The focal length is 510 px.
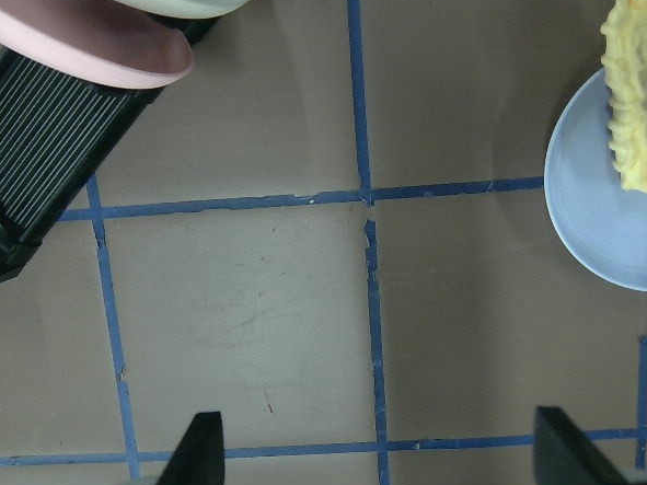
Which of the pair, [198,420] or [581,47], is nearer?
[198,420]

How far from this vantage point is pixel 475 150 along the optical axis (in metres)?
0.422

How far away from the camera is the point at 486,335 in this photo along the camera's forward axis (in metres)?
0.449

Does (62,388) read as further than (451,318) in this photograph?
Yes

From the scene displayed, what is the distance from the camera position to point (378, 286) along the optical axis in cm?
44.6

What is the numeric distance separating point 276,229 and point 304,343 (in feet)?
0.349

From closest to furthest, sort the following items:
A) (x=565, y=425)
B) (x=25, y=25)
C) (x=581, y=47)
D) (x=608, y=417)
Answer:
(x=565, y=425)
(x=25, y=25)
(x=581, y=47)
(x=608, y=417)

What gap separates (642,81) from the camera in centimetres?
34.5

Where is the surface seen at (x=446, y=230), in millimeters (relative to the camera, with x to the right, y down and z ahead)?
(106, -10, 435)

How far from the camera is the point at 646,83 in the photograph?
0.345 m

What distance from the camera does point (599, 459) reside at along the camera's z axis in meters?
0.113

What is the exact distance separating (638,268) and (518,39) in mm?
215

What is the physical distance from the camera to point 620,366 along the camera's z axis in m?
0.449

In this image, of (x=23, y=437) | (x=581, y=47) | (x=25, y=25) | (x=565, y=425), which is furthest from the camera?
(x=23, y=437)

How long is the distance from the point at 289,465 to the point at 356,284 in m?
0.188

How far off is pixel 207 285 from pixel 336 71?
21.5 cm

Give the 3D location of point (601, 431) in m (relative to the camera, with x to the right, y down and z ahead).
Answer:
(0.255, 0.174, 0.460)

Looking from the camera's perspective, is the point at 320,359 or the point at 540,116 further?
the point at 320,359

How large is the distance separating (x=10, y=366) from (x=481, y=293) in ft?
1.430

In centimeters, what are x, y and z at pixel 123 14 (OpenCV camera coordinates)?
(-13.2, -15.0, 33.5)

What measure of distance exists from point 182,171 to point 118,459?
0.283m

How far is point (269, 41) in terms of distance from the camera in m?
0.413

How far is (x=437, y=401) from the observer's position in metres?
0.462
